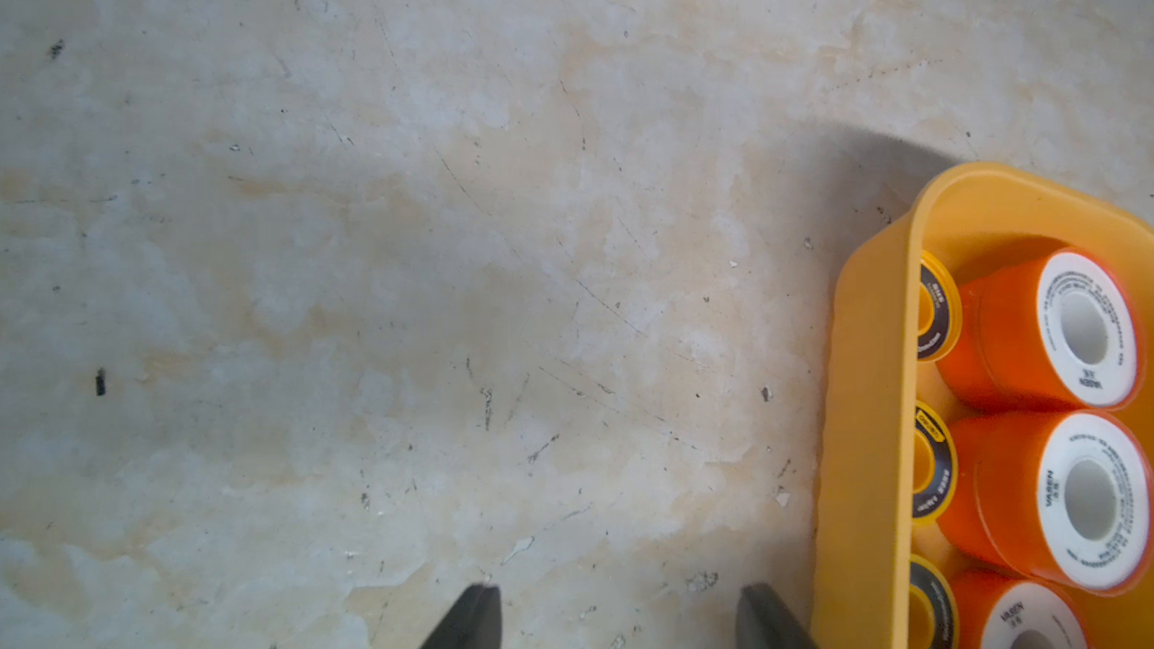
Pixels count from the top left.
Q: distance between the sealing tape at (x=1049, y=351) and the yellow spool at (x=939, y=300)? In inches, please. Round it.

~2 in

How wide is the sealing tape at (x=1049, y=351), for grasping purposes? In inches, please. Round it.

~3 in

